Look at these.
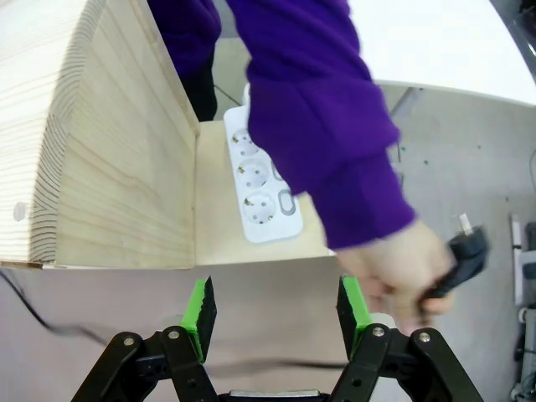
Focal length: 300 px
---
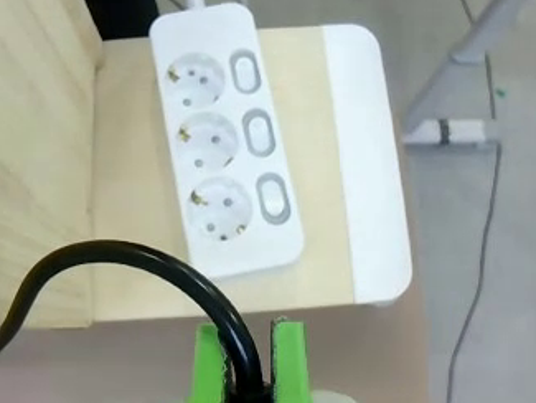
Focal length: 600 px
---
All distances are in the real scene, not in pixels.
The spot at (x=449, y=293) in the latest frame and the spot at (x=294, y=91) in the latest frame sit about 107.8 centimetres from each other.
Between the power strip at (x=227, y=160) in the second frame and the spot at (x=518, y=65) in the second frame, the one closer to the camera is the power strip at (x=227, y=160) in the second frame.
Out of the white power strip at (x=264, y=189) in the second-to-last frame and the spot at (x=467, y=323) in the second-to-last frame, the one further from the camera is the spot at (x=467, y=323) in the second-to-last frame.
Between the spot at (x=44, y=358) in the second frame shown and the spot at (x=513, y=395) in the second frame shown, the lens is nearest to the spot at (x=44, y=358) in the second frame shown.
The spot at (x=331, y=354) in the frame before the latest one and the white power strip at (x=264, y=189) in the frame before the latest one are 25.8 centimetres apart.
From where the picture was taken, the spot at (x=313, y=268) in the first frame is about 42.1 centimetres away.
